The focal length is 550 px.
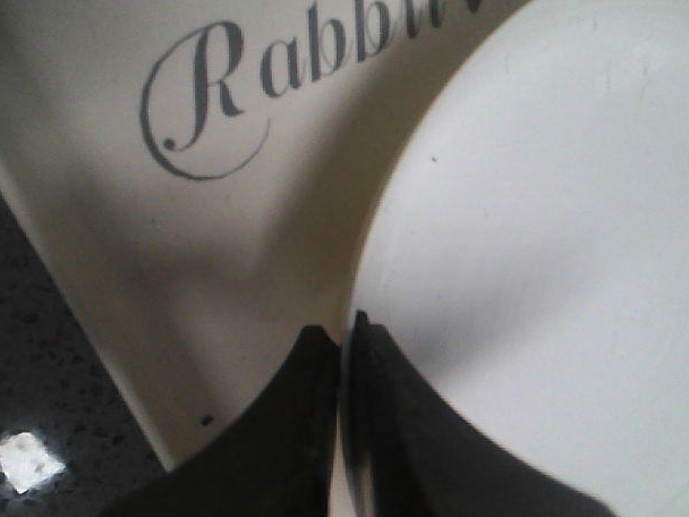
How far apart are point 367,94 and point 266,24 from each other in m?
0.030

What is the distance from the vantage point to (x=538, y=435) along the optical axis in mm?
171

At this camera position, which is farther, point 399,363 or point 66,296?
point 66,296

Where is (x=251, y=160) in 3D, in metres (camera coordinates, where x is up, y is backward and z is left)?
(0.024, -0.132, 0.022)

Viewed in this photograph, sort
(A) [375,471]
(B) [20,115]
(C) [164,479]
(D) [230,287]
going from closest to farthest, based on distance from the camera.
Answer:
1. (C) [164,479]
2. (A) [375,471]
3. (B) [20,115]
4. (D) [230,287]

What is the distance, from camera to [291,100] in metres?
0.134

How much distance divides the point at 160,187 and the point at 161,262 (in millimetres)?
17

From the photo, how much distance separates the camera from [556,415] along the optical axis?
0.173 meters

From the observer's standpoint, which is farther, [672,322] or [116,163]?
[672,322]

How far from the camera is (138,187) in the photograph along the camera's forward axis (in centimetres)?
12.4

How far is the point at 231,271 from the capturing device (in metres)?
0.133

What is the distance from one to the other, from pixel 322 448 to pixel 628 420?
0.448 ft

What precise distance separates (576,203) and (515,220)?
22 millimetres

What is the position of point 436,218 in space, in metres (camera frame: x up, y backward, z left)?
(0.011, -0.146, -0.024)

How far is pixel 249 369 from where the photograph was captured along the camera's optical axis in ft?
0.449

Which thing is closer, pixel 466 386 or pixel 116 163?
pixel 116 163

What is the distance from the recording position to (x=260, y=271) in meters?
0.135

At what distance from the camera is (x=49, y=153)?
0.380 ft

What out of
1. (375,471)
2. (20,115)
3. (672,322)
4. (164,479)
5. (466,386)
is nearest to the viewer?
(164,479)

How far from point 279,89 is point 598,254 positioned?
108mm

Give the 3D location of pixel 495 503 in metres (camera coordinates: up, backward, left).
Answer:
(-0.026, -0.060, -0.016)

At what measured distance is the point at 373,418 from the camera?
94 mm

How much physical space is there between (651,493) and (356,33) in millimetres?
174
